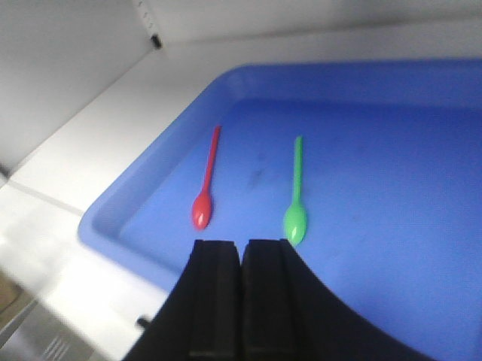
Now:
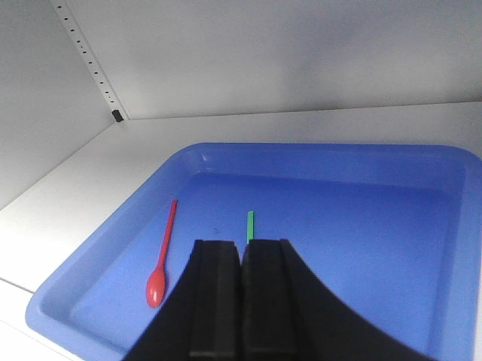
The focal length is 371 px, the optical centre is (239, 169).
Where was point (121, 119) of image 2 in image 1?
[161, 45]
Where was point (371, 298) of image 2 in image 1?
[434, 228]
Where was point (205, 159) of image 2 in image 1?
[249, 83]
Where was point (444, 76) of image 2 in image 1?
out of view
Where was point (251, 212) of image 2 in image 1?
[299, 139]
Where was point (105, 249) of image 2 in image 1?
[150, 173]
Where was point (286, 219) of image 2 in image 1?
[338, 145]
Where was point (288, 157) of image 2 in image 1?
[342, 78]
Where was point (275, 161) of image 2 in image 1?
[327, 83]
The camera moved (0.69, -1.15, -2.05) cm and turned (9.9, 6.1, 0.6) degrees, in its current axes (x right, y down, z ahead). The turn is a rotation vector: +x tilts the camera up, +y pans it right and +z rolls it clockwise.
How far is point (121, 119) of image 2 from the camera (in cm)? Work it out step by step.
In image 1: (161, 45)
Lens distortion: small
Without the rotation = (161, 45) rotated by (-9.9, -6.1, -0.6) degrees = (122, 112)
Disparity in y = 112 − 119 = -7 px, too small to triangulate
Depth by eye ≈ 73.1 cm
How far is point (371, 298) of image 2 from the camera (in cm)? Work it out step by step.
In image 1: (434, 228)
Lens distortion: small
Without the rotation = (434, 228) rotated by (-9.9, -6.1, -0.6) degrees = (394, 290)
Disparity in x = 394 − 371 = 23 px
Pixels from centre = 394 − 239 = 155 px
Depth = (focal length × move right − pixels from centre × move ahead) ÷ disparity = (371 × 0.69 − 155 × (-2.05)) ÷ 23 = (255.99 − (-317.75)) ÷ 23 = 573.74 ÷ 23 = 24.9 cm
